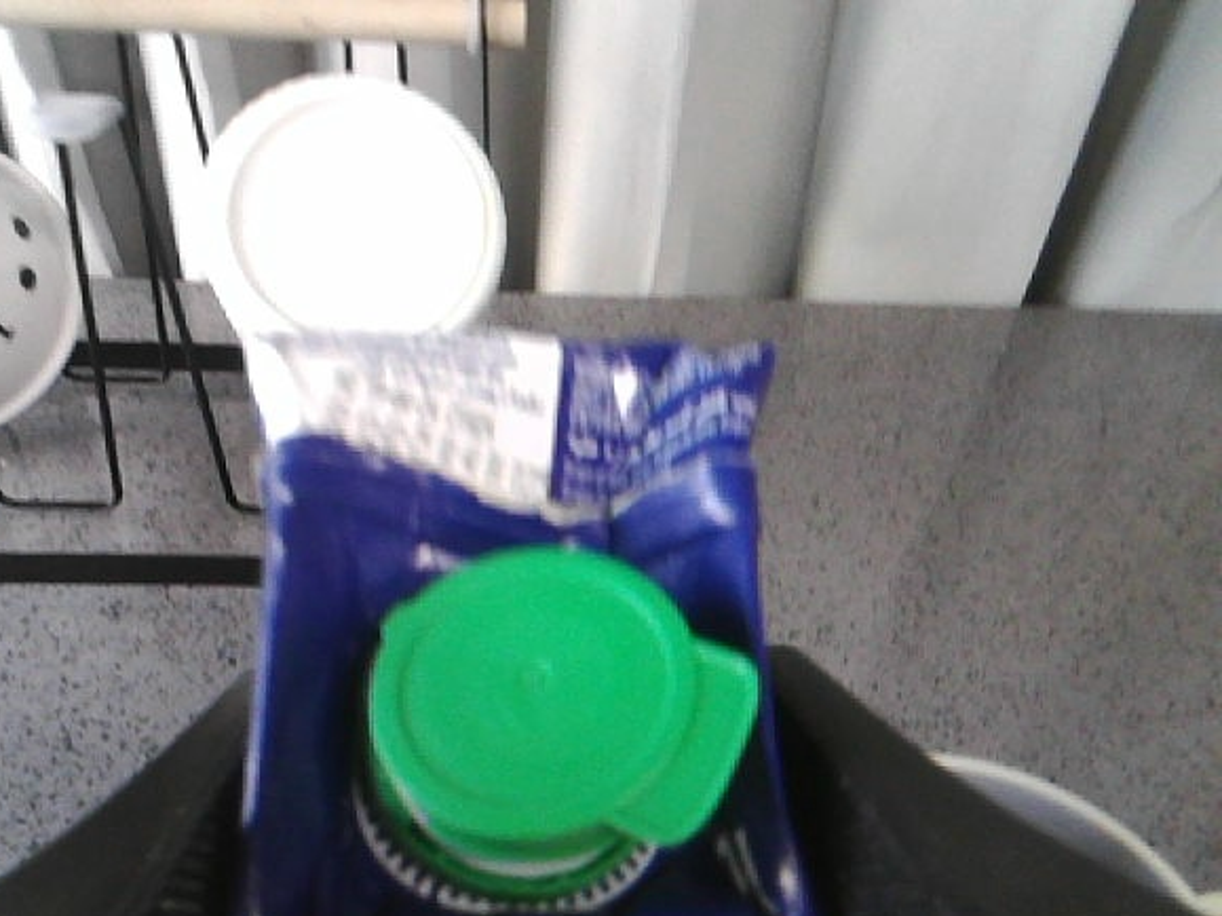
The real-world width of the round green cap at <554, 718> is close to 1.2 inches.
